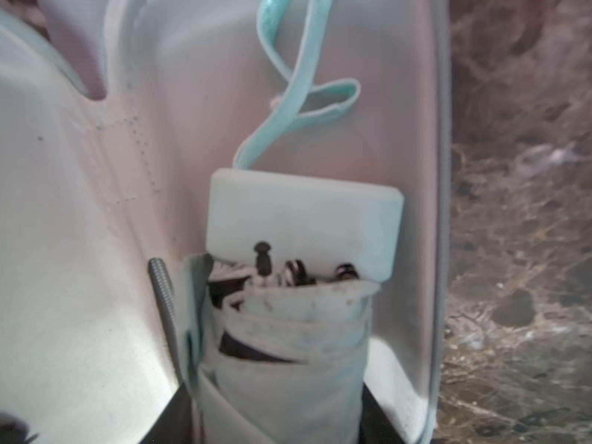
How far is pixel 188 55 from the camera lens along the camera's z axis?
73 millimetres

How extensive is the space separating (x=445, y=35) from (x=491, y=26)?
1.2 cm

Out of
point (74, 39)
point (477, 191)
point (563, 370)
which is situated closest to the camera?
point (74, 39)

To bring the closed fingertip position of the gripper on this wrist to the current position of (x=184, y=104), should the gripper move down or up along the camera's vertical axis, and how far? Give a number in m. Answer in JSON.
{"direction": "up", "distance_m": 0.089}

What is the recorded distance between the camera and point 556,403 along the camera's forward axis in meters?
0.126

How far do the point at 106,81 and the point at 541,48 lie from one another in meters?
0.130

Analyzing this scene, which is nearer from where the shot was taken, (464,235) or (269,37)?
(269,37)

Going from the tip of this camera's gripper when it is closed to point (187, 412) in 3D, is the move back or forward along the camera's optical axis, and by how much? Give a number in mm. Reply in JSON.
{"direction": "back", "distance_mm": 30}

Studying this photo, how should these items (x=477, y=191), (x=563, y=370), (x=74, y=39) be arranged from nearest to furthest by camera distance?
(x=74, y=39), (x=477, y=191), (x=563, y=370)

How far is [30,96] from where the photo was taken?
0.245 ft

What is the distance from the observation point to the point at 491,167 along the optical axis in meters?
0.090

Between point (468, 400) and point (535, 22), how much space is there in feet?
0.463

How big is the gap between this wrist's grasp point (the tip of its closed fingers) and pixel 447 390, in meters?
0.089

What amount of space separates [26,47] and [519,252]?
0.179 metres

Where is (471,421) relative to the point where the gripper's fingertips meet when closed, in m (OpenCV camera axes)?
(0.096, 0.040, 0.038)

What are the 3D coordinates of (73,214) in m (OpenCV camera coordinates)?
(-0.085, -0.002, 0.087)

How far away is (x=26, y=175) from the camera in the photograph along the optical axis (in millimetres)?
81

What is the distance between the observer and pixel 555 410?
128 millimetres

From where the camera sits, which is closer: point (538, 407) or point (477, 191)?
point (477, 191)

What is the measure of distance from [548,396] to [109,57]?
21.8cm

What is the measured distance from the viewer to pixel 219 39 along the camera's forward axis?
0.072 meters

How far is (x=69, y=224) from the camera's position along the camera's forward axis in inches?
3.46

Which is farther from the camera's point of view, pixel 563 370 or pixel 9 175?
pixel 563 370

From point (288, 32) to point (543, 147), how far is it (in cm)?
8.6

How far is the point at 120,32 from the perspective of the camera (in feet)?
0.230

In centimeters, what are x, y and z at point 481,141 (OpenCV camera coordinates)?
(5.9, -2.4, 8.7)

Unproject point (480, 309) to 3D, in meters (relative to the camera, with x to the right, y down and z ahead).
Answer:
(0.074, 0.033, 0.109)
